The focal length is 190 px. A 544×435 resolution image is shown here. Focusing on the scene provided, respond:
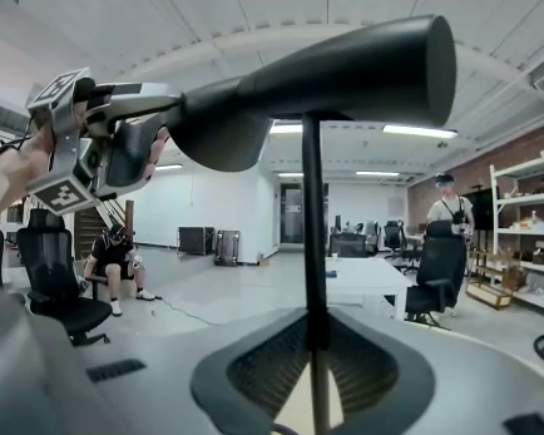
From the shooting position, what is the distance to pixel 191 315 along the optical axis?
2150 millimetres

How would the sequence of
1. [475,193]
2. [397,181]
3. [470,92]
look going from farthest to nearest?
[397,181] → [475,193] → [470,92]

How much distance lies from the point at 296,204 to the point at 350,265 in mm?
3493

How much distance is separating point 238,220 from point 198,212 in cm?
107.1

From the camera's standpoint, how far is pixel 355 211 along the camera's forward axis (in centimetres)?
439.9

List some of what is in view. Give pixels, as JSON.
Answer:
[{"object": "thin upright pole", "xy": [312, 216]}]

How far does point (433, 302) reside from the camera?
3.151 feet

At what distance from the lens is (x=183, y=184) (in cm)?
483.6

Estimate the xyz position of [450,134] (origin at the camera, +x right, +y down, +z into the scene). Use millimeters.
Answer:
(2594, -1290, 1877)

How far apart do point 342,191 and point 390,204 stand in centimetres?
130.5

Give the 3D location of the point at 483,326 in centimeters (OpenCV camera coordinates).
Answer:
(208.7, 119.4, 100.8)

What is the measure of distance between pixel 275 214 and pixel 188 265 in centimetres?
239.6

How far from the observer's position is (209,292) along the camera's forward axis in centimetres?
292.7

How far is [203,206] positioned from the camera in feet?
15.49

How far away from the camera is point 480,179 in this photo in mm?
2196

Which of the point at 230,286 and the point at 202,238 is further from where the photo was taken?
the point at 202,238

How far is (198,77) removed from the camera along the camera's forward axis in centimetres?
212.5

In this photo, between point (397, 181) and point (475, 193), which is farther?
point (397, 181)
